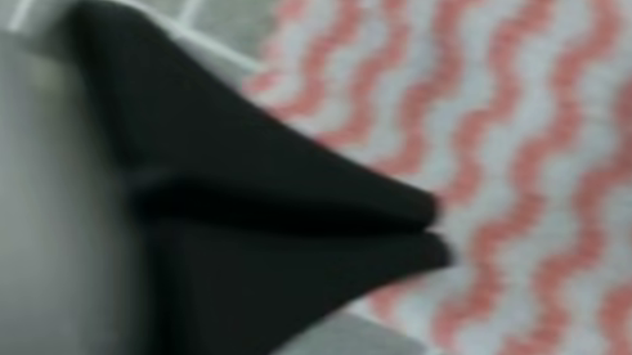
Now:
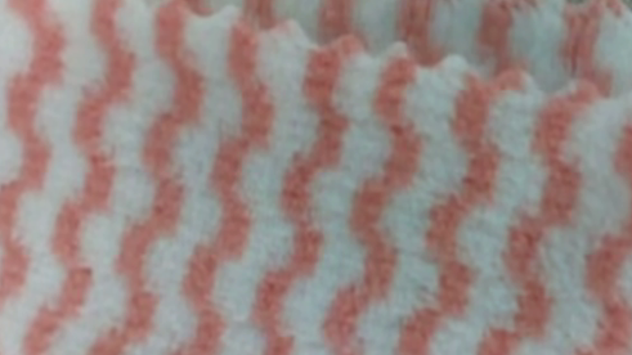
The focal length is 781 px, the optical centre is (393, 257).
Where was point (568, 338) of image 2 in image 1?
out of view
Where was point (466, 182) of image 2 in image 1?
out of view
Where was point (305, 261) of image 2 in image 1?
out of view
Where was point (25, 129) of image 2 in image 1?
[505, 65]
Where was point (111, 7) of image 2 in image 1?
out of view
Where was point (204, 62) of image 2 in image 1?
out of view
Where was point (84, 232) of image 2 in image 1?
[545, 166]
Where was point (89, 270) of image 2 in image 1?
[543, 201]
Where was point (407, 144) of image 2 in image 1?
out of view
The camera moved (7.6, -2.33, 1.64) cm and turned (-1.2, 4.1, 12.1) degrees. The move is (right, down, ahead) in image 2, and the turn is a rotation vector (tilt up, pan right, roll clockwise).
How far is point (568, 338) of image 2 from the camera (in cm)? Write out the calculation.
In image 1: out of view, so can't triangulate
Depth by eye ≈ 14.0 cm
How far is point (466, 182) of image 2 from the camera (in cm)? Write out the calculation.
In image 1: out of view, so can't triangulate
Depth by eye ≈ 14.4 cm
